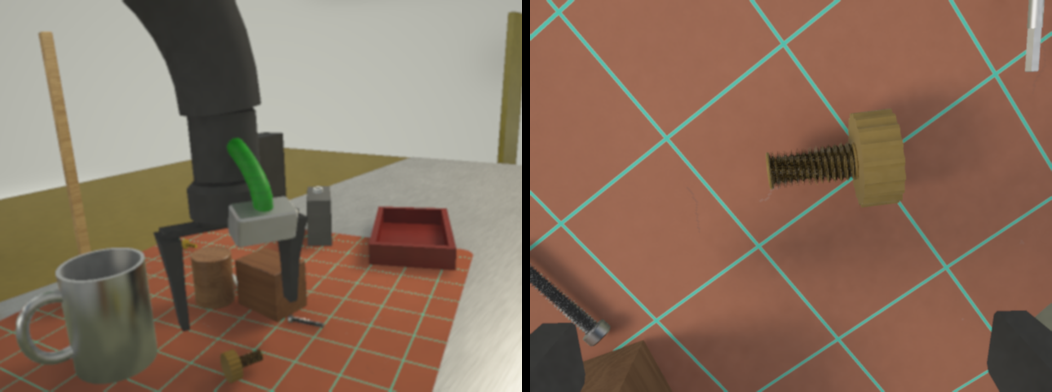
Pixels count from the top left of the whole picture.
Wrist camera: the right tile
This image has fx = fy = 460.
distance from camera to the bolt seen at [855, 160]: 11 centimeters.
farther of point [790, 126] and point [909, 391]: Point [909, 391].
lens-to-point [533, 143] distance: 12 centimeters.
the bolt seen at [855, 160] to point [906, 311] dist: 6 centimeters.
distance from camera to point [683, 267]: 14 centimeters.
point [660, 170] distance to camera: 13 centimeters.
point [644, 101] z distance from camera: 12 centimeters.
